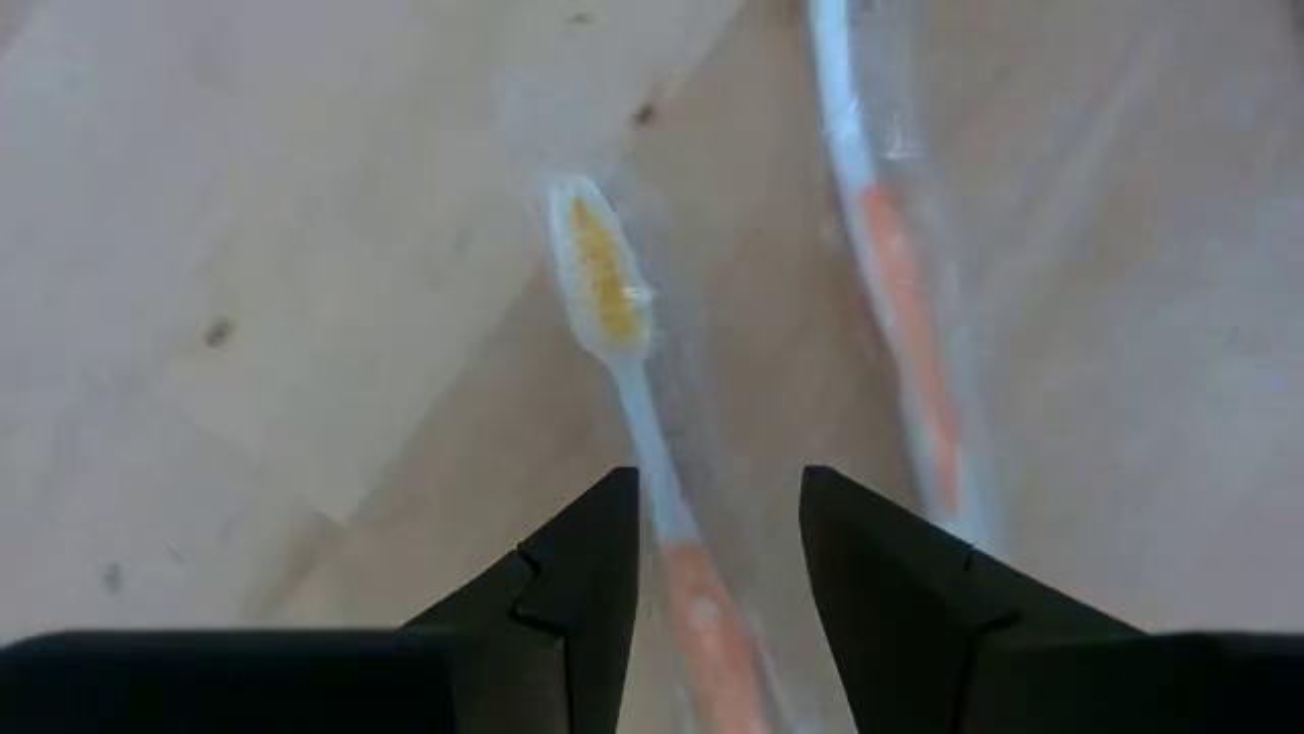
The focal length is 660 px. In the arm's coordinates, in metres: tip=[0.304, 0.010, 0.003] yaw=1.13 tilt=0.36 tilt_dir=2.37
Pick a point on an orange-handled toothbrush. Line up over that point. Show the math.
Orange-handled toothbrush: pixel (620, 368)
Where the gripper would land: (704, 476)
Gap right in the picture ≈ -0.015 m
Gap up in the picture ≈ 0.020 m
Picture right, in the arm's axes = (cos(yaw), sin(yaw)) = (cos(1.13), sin(1.13)) = (0.427, 0.904)
Picture up, in the arm's axes = (-sin(yaw), cos(yaw)) = (-0.904, 0.427)
Move = gap right × picture right + gap up × picture up = -0.015 × (0.427, 0.904) + 0.020 × (-0.904, 0.427) = (-0.024, -0.005) m
New position = tip + move = (0.304, 0.010) + (-0.024, -0.005) = (0.280, 0.005) m
Length of the move = √((-0.024)² + (-0.005)²) = 0.025 m
Lined up before moving (within 0.02 m)? 0.025 ≥ 0.02, so no
